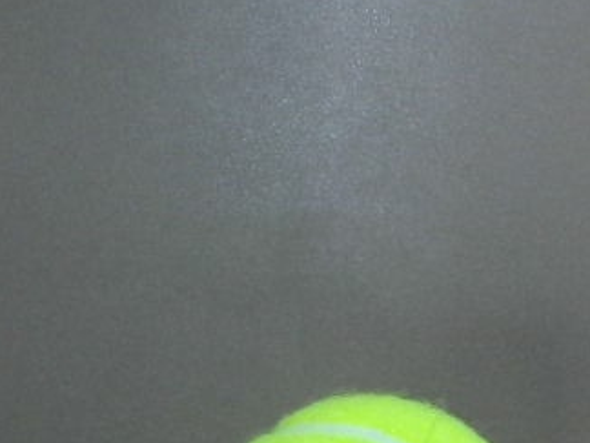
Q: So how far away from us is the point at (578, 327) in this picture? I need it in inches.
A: 8.2 in
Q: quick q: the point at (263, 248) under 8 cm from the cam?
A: no
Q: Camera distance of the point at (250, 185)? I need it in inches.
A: 8.2 in
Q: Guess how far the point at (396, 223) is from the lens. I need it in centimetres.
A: 21.0 cm
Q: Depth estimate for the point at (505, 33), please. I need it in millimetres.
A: 227 mm
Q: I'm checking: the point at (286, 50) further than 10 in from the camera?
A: no
